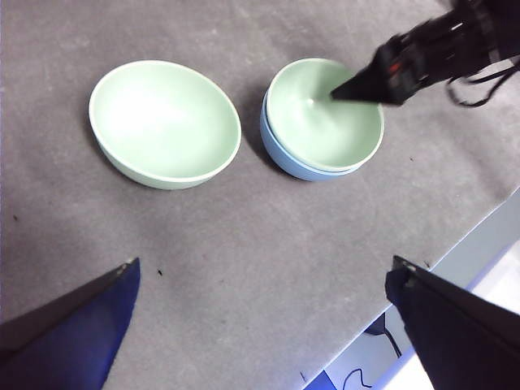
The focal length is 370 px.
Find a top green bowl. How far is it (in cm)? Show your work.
Pixel: (333, 136)
Edges: (283, 69), (362, 162)
Apparent size = sqrt((362 - 283)^2 + (162 - 69)^2) = 122 px
Real size ≈ 13.7 cm
Depth = focal length * real size / apparent size = 370 * 13.7 / 122 = 41.5 cm
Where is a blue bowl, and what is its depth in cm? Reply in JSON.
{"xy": [296, 168], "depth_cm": 40.2}
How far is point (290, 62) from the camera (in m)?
0.54
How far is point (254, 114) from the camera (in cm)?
46.6
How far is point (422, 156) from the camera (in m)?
0.56
